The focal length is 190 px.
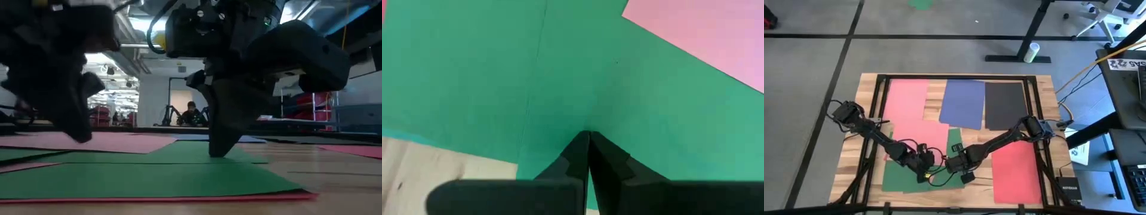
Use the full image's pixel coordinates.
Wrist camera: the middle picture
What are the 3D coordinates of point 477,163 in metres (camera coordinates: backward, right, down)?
(-0.106, -0.052, 0.031)

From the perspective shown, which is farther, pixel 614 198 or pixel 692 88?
pixel 692 88

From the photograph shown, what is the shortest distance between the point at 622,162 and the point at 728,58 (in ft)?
0.291

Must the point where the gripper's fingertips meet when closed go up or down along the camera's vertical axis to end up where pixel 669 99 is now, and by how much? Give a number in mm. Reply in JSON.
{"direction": "up", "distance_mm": 23}

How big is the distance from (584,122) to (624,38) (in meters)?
0.049

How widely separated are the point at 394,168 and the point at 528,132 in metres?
0.069

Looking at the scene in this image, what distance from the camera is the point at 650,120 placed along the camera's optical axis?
0.360 ft

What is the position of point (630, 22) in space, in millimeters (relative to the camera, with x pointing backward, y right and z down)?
(-99, 30, -44)

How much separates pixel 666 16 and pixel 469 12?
9.8 centimetres

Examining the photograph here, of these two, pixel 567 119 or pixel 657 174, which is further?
pixel 567 119

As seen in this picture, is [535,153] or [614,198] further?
[535,153]

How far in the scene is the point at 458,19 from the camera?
9.2 centimetres

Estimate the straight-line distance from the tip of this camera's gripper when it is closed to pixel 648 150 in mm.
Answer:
35

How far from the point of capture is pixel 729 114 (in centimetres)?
11.2

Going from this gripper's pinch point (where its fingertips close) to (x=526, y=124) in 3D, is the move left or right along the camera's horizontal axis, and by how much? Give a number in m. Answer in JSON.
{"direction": "left", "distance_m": 0.035}

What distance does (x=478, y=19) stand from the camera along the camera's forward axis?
0.305ft

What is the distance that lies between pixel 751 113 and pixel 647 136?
0.063 meters

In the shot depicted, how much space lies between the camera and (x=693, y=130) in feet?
0.369

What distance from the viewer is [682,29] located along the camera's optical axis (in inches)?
3.94

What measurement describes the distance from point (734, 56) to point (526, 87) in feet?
0.370

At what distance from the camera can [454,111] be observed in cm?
10.1

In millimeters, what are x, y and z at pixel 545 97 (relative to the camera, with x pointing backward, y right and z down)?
(-104, -14, -6)

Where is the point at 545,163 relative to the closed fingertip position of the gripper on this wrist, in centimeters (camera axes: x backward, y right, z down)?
(0.0, -2.5, 1.2)

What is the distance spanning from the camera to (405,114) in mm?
98

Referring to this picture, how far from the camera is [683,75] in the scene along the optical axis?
0.349ft
